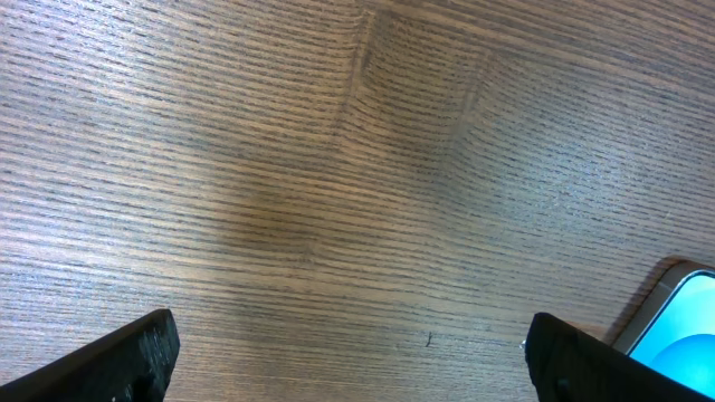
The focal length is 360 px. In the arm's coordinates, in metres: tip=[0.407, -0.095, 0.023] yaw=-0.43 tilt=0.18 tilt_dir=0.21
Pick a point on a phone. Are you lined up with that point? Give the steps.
Phone: pixel (666, 338)
Where the gripper would land: (341, 263)
Offset right in the image ~ 0.140 m
Offset up in the image ~ -0.044 m
Image right, in the arm's axes = (cos(yaw), sin(yaw)) = (cos(-0.43), sin(-0.43)) = (0.909, -0.417)
Image up, in the arm's axes = (-sin(yaw), cos(yaw)) = (0.417, 0.909)
Move = offset right * image right + offset up * image up = 0.140 * (0.909, -0.417) + (-0.044) * (0.417, 0.909) = (0.109, -0.098) m
Target = tip + move = (0.407, -0.095) + (0.109, -0.098) = (0.516, -0.193) m
Distance to move = sqrt(0.109**2 + (-0.098)**2) = 0.147 m
Lined up (within 0.02 m)? 0.147 >= 0.02, so no
